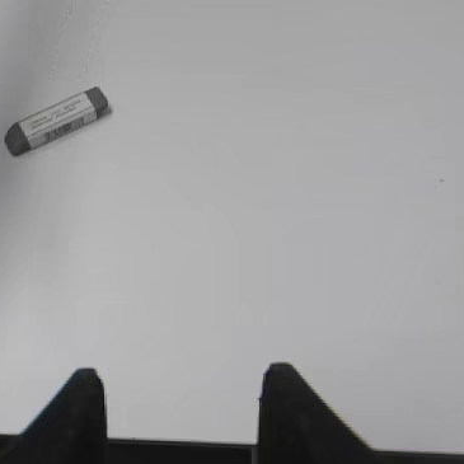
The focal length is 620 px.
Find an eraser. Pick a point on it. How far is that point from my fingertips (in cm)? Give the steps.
Where the fingertips would meet: pixel (187, 412), depth ~ 12.1 cm
Eraser: pixel (57, 121), depth ~ 36.9 cm
Forward = object depth - fingertip depth = 36.9 - 12.1 = 24.8 cm
Right of the fingertips ~ -7.9 cm
Down from the fingertips ~ -12.0 cm
Straight-line distance = sqrt(forward**2 + right**2 + down**2) = sqrt(24.8**2 + (-7.9)**2 + (-12.0)**2) = 28.7 cm
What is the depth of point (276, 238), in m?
0.357
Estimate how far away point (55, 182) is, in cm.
36.5
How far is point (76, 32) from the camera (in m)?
0.405
